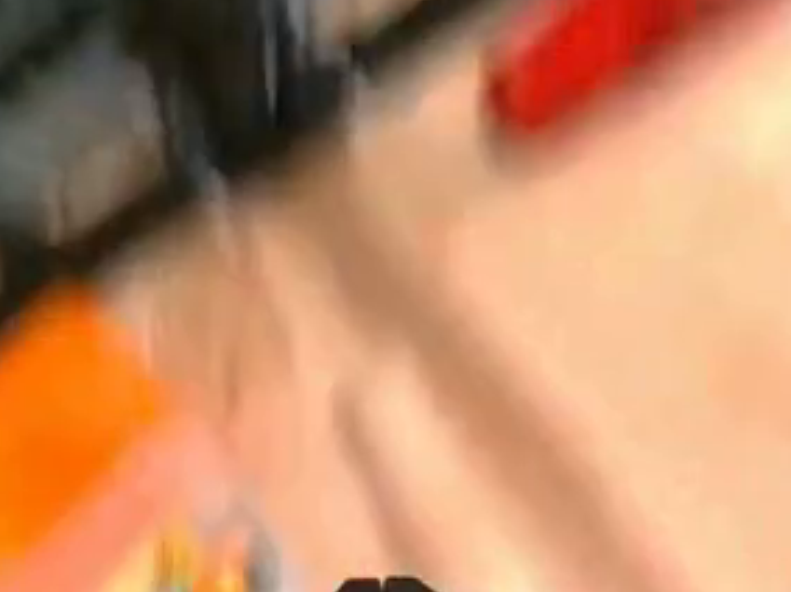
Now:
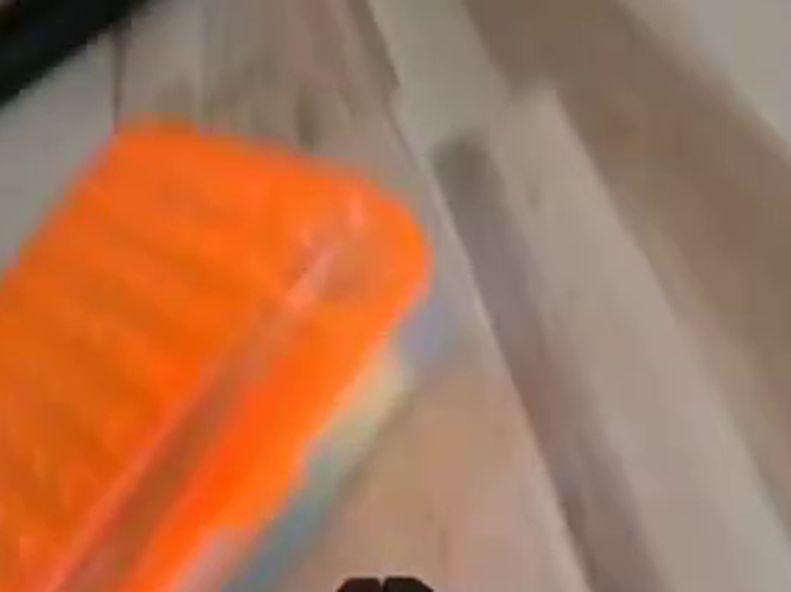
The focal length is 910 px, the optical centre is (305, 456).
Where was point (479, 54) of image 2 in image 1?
[350, 328]
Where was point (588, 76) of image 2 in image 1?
[423, 345]
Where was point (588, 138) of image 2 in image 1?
[426, 388]
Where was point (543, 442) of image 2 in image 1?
out of view
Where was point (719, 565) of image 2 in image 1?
out of view
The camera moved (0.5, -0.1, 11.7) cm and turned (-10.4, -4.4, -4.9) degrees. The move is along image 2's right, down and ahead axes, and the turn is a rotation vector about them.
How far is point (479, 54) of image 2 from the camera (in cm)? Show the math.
Match in image 1: (350, 328)
Lens distortion: small
With the camera's turn undone = (350, 328) rotated by (10.4, 4.4, 4.9) degrees = (443, 159)
Parallax in y = 159 − 54 = 105 px
Pixels from centre = 159 − 456 = -297 px
Depth = (focal length × move down − pixels from centre × move ahead) / parallax = (910 × (-0.1) − (-297) × 11.7) / 105 = (-91 − (-3474.9)) / 105 = 3383.9 / 105 = 32.2 cm
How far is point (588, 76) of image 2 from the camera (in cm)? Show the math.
Match in image 1: (423, 345)
Lens distortion: small
With the camera's turn undone = (423, 345) rotated by (10.4, 4.4, 4.9) degrees = (518, 183)
Parallax in y = 183 − 76 = 107 px
Pixels from centre = 183 − 456 = -273 px
Depth = (focal length × move down − pixels from centre × move ahead) / parallax = (910 × (-0.1) − (-273) × 11.7) / 107 = (-91 − (-3194.1)) / 107 = 3103.1 / 107 = 29.0 cm
